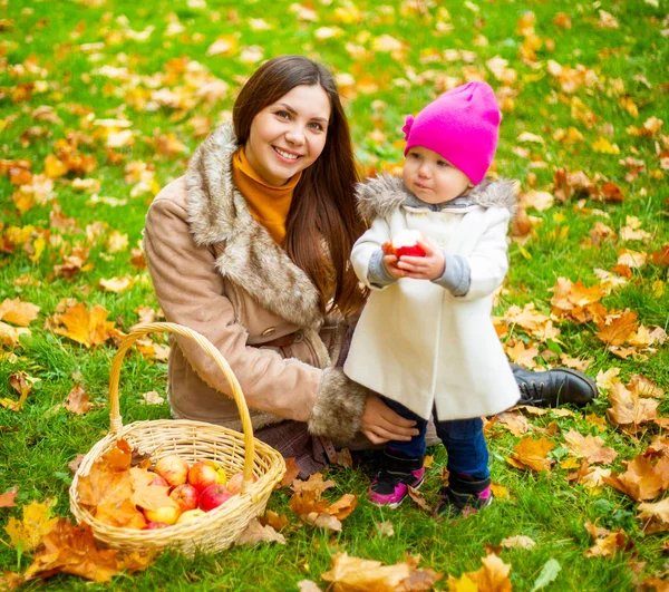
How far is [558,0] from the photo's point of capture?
6445 mm

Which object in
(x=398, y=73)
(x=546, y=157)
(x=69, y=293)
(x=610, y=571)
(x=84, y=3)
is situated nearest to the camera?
(x=610, y=571)

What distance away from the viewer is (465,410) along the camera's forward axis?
2090mm

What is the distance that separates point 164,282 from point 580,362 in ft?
5.76

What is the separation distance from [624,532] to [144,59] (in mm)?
5351

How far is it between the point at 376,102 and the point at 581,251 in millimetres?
2343

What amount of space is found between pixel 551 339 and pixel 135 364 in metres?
1.82

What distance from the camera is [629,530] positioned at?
7.11 feet

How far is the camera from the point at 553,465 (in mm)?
2525

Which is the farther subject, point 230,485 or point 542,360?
point 542,360

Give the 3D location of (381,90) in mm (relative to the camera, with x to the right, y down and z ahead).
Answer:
(371, -1606, 5605)

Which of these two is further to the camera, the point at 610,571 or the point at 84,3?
the point at 84,3

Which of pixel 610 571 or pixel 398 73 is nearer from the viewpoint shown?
pixel 610 571

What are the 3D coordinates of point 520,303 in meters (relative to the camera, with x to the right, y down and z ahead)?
(0.88, 0.04, 3.40)

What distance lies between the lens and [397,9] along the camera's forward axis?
6.68 m

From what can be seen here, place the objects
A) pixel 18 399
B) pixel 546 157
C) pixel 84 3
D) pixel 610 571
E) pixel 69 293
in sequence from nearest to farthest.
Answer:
pixel 610 571 < pixel 18 399 < pixel 69 293 < pixel 546 157 < pixel 84 3

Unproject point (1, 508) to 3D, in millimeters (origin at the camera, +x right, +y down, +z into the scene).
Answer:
(-1047, 670, 2254)

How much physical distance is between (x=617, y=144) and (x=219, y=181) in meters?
3.17

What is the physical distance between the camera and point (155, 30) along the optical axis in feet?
21.4

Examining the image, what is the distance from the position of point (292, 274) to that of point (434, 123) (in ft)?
2.48

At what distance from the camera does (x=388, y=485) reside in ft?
7.82

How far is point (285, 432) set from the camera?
2607mm

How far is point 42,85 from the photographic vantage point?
5516 millimetres
